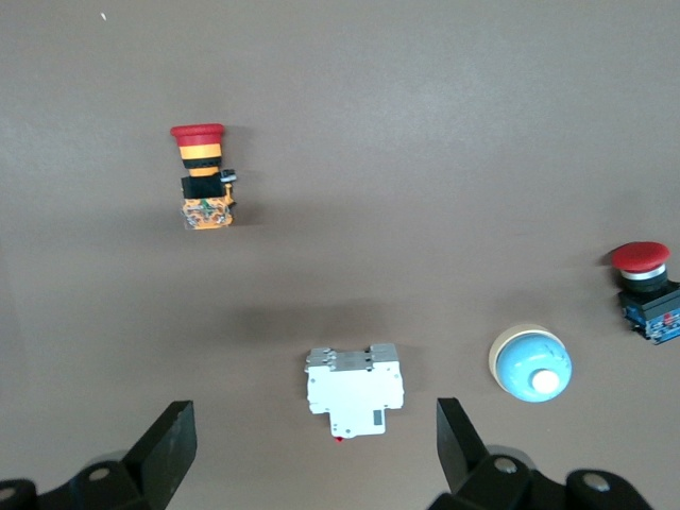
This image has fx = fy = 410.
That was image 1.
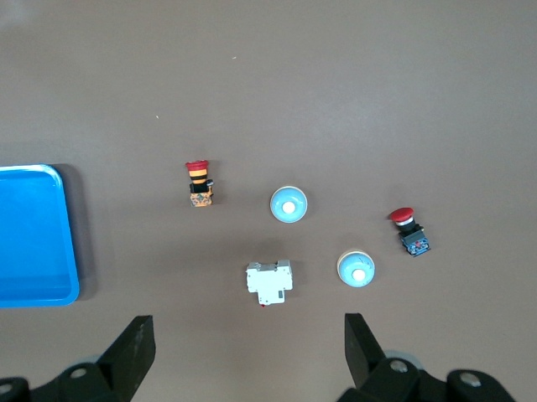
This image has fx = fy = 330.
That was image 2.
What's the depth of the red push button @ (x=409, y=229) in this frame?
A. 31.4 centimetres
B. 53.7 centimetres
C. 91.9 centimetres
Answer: B.
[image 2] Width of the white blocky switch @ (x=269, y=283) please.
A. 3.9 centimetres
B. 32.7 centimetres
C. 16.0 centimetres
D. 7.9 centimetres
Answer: D.
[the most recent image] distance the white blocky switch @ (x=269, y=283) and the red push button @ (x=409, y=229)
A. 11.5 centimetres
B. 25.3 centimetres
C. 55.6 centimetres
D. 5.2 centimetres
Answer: B.
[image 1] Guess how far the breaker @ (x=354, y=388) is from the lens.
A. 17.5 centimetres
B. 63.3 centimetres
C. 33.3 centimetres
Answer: C.
